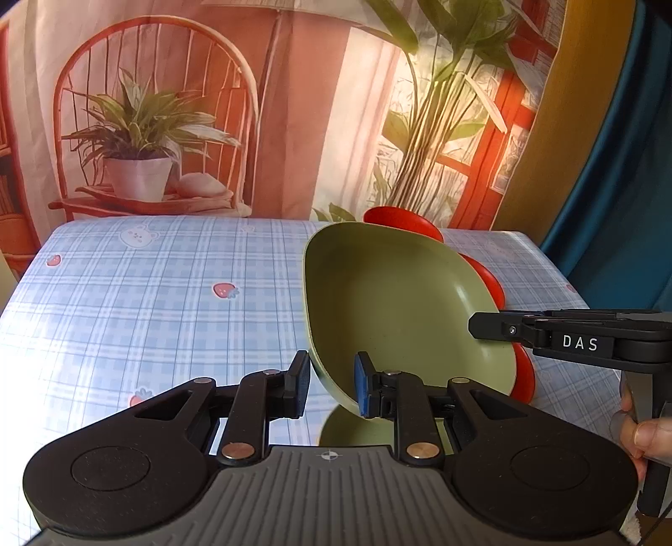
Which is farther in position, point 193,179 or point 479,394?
point 193,179

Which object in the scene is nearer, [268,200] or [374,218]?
[374,218]

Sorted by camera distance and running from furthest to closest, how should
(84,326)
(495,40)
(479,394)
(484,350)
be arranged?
1. (495,40)
2. (84,326)
3. (484,350)
4. (479,394)

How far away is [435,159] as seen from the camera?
0.503 meters

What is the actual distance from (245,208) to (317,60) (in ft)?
0.939

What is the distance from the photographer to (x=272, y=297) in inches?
13.17

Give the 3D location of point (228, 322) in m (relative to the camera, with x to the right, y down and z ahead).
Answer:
(-0.100, 0.039, 0.299)

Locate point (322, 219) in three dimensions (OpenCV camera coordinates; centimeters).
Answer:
(-1.3, -11.7, 57.2)

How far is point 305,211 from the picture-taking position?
0.560 m

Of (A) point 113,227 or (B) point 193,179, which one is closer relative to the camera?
(A) point 113,227

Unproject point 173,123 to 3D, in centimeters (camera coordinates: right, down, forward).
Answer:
(-24.2, -24.8, 39.9)

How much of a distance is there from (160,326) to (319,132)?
14.47 inches

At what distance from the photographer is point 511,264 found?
489 mm

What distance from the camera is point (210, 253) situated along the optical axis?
1.213 feet

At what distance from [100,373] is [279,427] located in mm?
172

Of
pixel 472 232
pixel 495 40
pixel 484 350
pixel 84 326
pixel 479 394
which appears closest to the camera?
pixel 479 394

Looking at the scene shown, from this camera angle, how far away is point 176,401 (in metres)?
0.078

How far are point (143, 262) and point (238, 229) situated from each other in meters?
0.140

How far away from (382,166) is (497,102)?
24.8 cm

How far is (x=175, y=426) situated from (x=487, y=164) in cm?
61.2

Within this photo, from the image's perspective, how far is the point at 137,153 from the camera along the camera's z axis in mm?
414

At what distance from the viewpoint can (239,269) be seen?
358mm

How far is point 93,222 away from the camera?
0.380m
